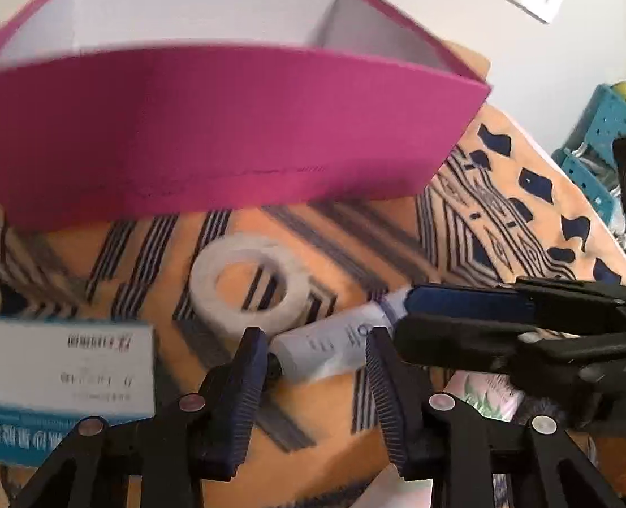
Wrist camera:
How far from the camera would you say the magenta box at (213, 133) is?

15.3 cm

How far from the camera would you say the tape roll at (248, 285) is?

17.7 cm

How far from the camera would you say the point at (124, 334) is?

12.6 cm

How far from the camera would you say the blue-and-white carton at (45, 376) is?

10.3 cm

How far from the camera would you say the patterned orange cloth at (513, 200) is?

30.1 cm

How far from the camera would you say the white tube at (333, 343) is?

13.7 cm

